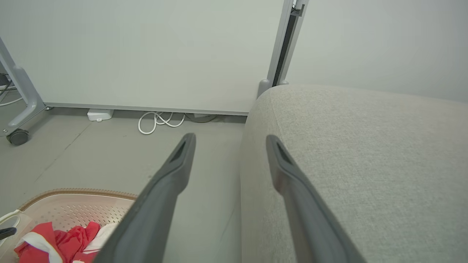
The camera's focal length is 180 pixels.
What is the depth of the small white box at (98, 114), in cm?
74.2
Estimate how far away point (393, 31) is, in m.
0.59
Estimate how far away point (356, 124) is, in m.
0.29
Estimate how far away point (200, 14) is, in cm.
55.3
